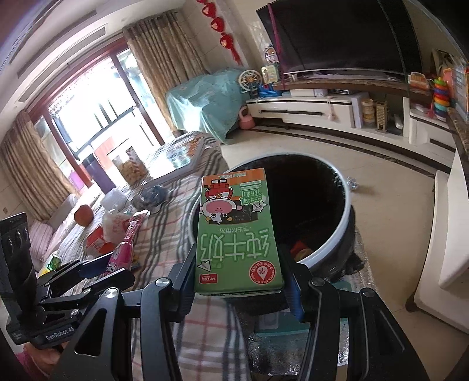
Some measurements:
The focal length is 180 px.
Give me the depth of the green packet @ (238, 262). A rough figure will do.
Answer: 9 cm
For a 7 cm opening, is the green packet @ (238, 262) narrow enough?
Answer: yes
